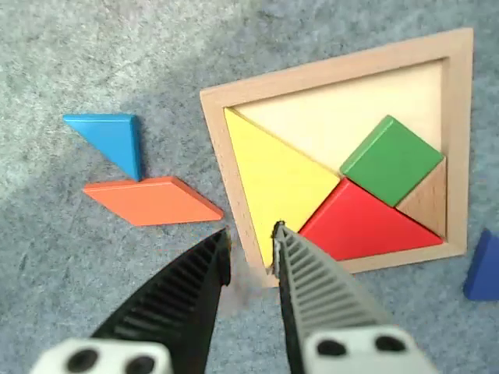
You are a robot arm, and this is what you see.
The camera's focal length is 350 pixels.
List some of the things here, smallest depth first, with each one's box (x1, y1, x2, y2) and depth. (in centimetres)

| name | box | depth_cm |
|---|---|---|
| light blue triangle block | [63, 115, 142, 182] | 17.0 |
| green square block | [340, 115, 443, 206] | 17.1 |
| wooden puzzle tray | [200, 29, 473, 286] | 17.5 |
| yellow triangle block | [225, 108, 339, 267] | 17.6 |
| brown wooden triangle block | [396, 158, 447, 238] | 18.1 |
| orange parallelogram block | [83, 177, 223, 226] | 18.4 |
| red triangle block | [299, 178, 443, 260] | 18.7 |
| dark blue block | [463, 229, 499, 301] | 20.3 |

